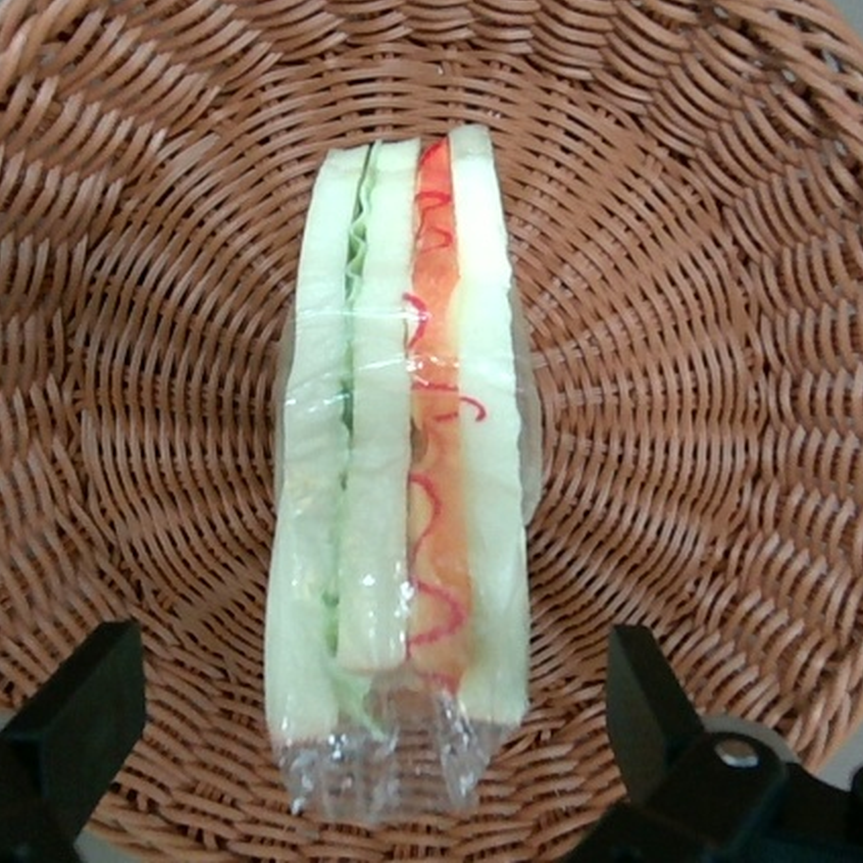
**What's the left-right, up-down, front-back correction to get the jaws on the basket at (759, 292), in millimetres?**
Right 110 millimetres / up 66 millimetres / forward 88 millimetres.

